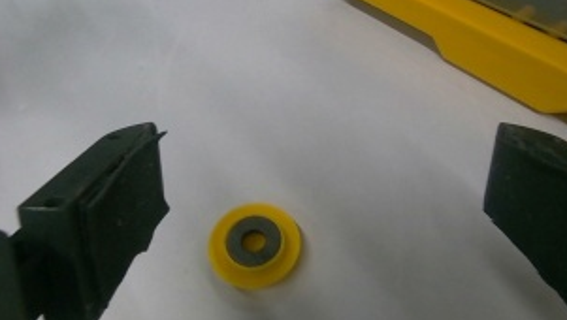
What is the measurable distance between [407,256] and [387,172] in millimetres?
33

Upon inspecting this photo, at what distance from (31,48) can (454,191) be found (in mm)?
212

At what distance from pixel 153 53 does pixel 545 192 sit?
0.178 metres

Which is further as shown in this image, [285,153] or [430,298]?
[285,153]

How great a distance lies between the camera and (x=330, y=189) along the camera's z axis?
150 millimetres

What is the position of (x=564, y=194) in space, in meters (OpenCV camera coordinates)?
(0.052, 0.006, 0.075)

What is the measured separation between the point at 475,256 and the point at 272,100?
99 millimetres

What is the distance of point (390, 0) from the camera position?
7.48 inches

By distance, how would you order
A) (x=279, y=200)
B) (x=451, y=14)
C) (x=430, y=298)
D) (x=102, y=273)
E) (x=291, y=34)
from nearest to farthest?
(x=102, y=273) → (x=430, y=298) → (x=279, y=200) → (x=451, y=14) → (x=291, y=34)

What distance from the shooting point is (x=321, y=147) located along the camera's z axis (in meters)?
0.161

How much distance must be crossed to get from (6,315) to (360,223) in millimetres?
108

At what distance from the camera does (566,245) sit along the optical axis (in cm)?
7.5

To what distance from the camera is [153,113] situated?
0.578ft

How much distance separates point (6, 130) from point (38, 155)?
0.024m

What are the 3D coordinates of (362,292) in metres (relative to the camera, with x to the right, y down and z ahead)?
(0.024, 0.041, 0.128)

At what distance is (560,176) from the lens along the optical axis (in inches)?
2.96

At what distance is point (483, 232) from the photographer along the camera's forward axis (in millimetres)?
137

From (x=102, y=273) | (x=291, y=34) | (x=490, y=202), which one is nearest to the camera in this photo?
(x=102, y=273)

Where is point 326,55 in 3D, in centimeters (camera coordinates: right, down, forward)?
(2.1, -5.0, 19.3)

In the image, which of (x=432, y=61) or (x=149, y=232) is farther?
(x=432, y=61)

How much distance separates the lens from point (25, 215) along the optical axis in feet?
0.214

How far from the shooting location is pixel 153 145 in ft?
0.295
